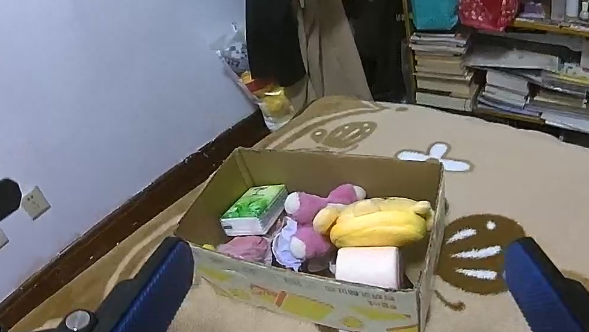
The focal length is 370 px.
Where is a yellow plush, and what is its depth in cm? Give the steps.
Position in the image: (375, 221)
Edge pixels: (372, 198), (373, 246)
Span in the image = √((373 − 372)² + (246 − 198)²) = 48 px
Real span ≈ 4.0 cm
Depth = focal length × real span ÷ span in the image = 370 × 4.0 ÷ 48 = 30.8 cm
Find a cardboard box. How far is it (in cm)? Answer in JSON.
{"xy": [331, 302], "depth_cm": 29.4}
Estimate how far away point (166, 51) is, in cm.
115.4
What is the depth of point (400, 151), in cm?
57.2
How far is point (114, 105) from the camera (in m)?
1.049
